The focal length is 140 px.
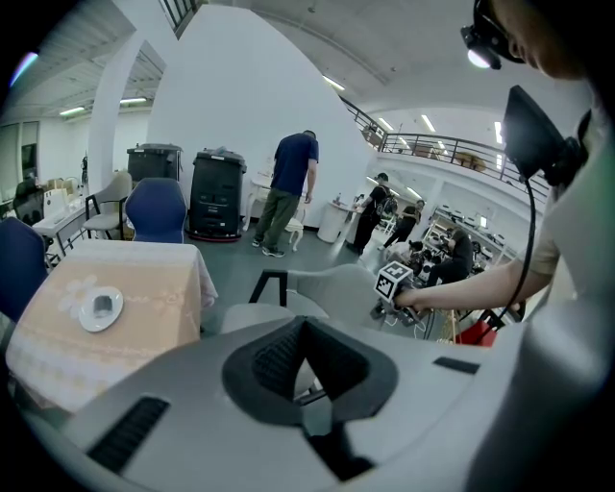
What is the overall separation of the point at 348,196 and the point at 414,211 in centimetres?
168.9

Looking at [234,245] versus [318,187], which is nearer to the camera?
[234,245]

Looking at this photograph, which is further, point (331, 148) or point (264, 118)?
point (331, 148)

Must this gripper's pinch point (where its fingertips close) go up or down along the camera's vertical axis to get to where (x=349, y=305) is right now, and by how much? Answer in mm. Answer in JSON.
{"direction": "down", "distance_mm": 183}

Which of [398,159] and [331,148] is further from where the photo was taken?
[398,159]

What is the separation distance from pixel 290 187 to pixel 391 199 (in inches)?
69.70

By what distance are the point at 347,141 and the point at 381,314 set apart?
2969 millimetres

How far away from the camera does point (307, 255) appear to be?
2119 mm

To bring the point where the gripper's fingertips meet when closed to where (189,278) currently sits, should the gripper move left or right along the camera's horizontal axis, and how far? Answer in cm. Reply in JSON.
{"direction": "left", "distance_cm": 38.2}

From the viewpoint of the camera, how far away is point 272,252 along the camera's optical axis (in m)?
1.805

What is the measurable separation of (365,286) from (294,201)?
1252 millimetres

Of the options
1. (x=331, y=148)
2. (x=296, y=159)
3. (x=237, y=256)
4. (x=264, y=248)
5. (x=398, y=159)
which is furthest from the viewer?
(x=398, y=159)

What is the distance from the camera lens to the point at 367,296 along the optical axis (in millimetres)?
487

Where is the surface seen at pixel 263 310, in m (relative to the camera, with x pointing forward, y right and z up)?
(0.632, -0.189, -0.305)

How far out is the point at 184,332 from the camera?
0.924ft

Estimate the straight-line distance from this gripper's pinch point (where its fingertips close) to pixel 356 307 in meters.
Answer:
0.477

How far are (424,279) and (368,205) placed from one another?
6.578 feet

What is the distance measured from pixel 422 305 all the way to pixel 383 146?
19.343 feet

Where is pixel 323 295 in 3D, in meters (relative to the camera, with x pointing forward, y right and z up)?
(0.647, 0.088, -0.230)

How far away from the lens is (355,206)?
296.5 centimetres

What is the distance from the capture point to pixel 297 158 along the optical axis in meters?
1.328

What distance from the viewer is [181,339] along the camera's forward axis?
9.63 inches

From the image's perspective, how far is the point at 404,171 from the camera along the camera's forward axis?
3.565 m

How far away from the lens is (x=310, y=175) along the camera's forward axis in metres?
1.402

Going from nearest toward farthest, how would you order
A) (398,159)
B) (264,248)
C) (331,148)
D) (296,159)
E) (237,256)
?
(296,159), (237,256), (264,248), (331,148), (398,159)

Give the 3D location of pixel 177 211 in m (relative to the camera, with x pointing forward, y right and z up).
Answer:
(0.816, -0.893, 0.239)

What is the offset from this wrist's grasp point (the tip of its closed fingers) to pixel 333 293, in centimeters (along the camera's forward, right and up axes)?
(49.5, 12.1, -15.5)
